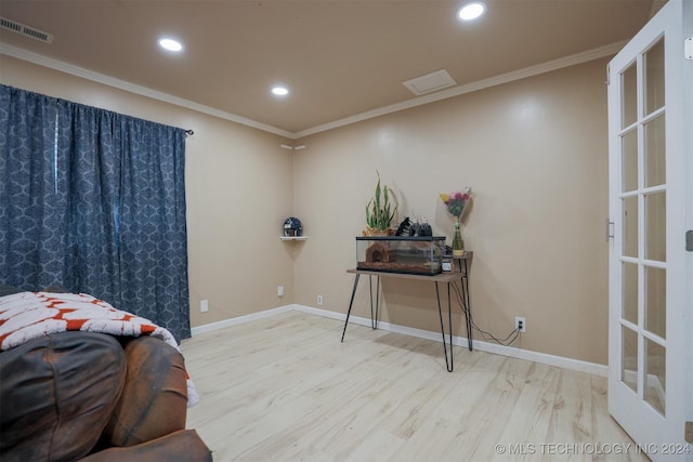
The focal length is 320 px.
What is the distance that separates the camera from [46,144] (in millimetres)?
2359

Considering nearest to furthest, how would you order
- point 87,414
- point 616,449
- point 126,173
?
1. point 87,414
2. point 616,449
3. point 126,173

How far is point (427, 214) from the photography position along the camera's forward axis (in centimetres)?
313

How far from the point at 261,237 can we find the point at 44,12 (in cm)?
253

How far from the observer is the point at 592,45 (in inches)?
89.4

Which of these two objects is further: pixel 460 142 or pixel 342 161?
pixel 342 161

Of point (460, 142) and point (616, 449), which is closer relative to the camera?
point (616, 449)

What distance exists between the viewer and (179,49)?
227 cm

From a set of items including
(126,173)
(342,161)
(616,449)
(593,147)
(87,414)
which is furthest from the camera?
(342,161)

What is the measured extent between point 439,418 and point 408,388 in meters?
0.35

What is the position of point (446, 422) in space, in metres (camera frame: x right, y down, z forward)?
(0.55, 1.06, 1.78)

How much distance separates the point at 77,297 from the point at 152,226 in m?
1.86

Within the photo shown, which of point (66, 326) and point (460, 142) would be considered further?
point (460, 142)

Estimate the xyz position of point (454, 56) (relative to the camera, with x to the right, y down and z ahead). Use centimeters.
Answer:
(81, -130, 240)

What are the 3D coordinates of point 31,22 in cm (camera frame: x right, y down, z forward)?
(-193, -128, 197)

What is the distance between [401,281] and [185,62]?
8.82ft

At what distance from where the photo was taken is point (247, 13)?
1928mm

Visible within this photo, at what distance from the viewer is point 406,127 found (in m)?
3.29

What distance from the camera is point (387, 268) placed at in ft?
9.50

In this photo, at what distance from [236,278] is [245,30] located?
2.46 m

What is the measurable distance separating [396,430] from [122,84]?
337cm

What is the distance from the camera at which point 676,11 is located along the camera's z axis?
53.8 inches

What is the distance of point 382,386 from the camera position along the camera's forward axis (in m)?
2.18
